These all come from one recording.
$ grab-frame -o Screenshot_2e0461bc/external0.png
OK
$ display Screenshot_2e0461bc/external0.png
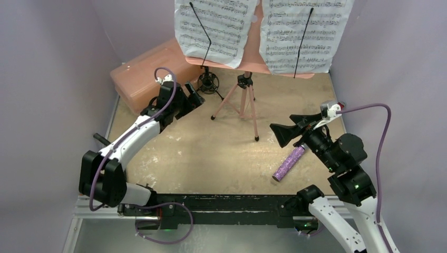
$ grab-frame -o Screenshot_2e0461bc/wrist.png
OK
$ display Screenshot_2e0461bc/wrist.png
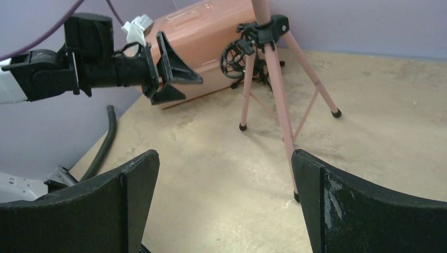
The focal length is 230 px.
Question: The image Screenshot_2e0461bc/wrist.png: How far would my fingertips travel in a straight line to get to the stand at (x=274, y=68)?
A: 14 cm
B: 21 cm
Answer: B

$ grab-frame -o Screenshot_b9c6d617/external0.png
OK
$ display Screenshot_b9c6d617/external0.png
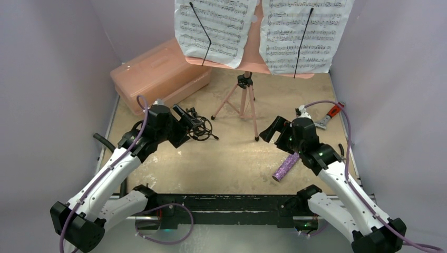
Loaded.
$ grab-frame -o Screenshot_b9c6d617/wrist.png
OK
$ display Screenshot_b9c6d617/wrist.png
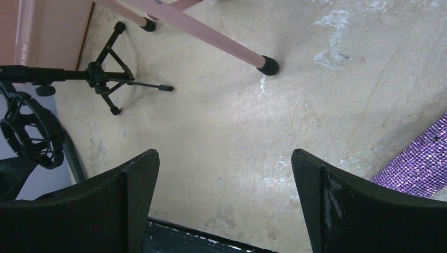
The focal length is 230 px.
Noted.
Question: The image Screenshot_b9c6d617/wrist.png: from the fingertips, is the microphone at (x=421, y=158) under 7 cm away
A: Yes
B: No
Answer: B

